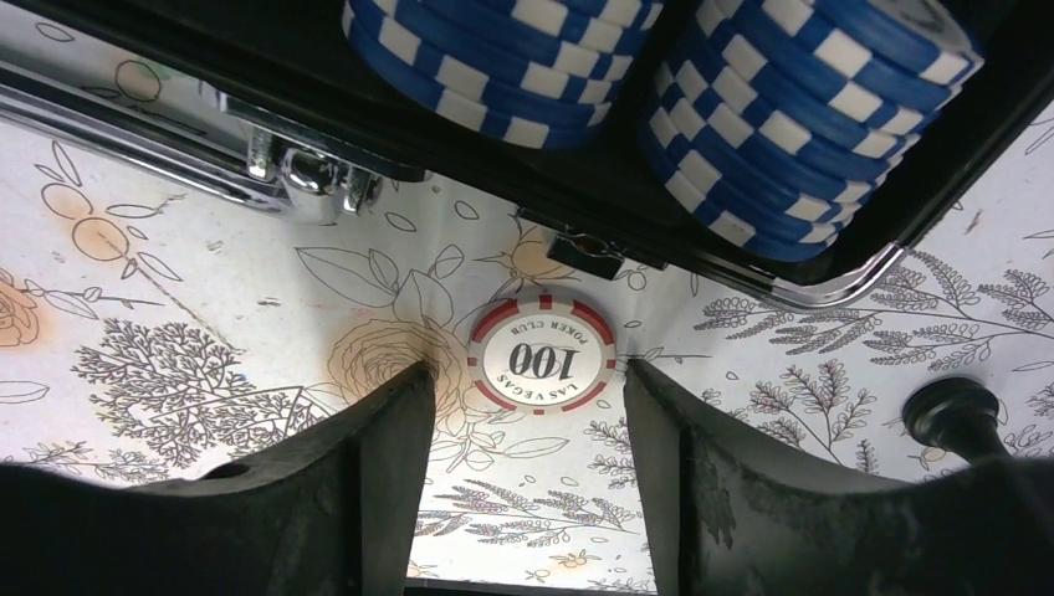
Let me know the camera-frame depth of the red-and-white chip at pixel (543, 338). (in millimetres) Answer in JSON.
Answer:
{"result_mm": 144}
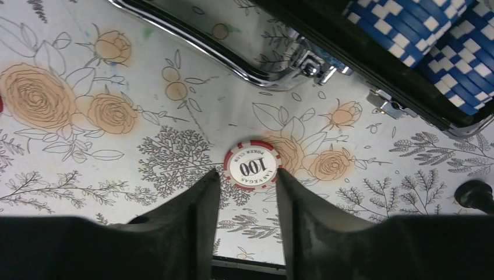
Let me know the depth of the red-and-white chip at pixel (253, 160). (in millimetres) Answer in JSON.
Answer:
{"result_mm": 171}
